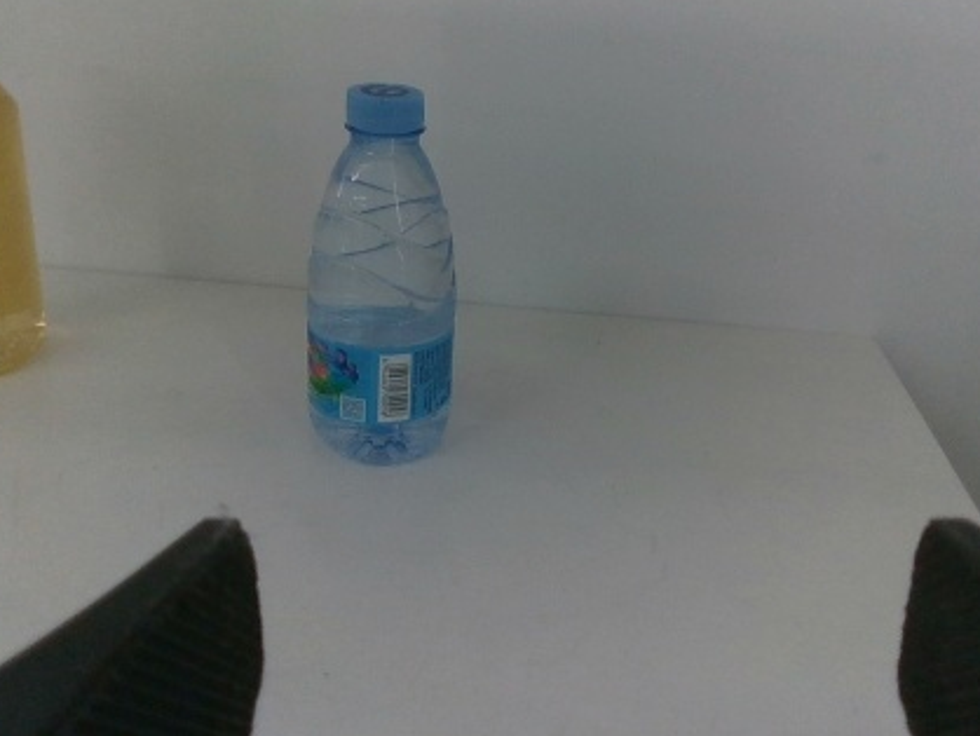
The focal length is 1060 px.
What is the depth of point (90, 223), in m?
0.65
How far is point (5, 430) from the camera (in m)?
0.47
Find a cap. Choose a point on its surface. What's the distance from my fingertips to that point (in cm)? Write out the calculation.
Where the fingertips would meet: at (586, 596), depth ≈ 11.9 cm
Cap: at (383, 106), depth ≈ 42.3 cm
Forward = object depth − fingertip depth = 42.3 − 11.9 = 30.4 cm
Right of the fingertips ≈ -6.4 cm
Down from the fingertips ≈ -11.4 cm
Distance = √(forward² + right² + down²) = √(30.4² + (-6.4)² + (-11.4)²) = 33.1 cm
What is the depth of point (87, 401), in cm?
50.6
